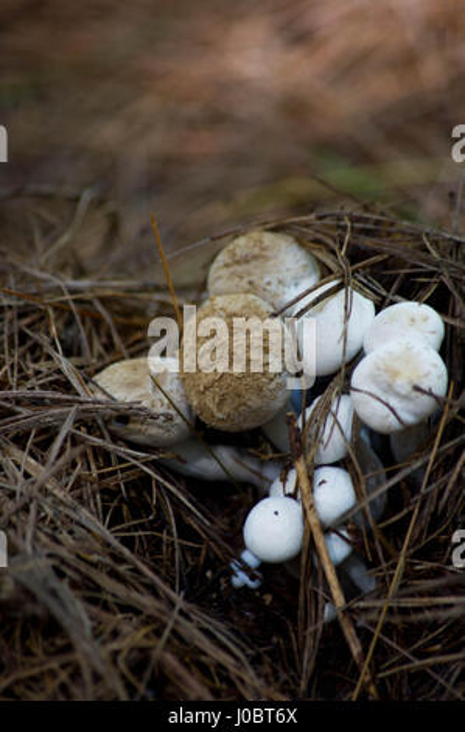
Estimate the distance between the camera and the tan mushroom cap @ [229, 382]. Measure in inches. Tell me briefly. It's 10.3 inches away.
Estimate the distance between the camera and the white mushroom @ [174, 424]. Measure in inches. Tell me briefly. It's 11.0 inches away.
Estimate the distance between the camera and the surface at [330, 491]. Measure in inches. Tell me briefly. It's 10.0 inches away.
Estimate the distance between the camera and the mushroom stem @ [221, 464]. Measure in inches. Tell me briefly. It's 11.0 inches away.
Estimate the distance between the camera and the twig @ [327, 558]. Measure in inches. Tell me briefly. It's 9.9 inches away.
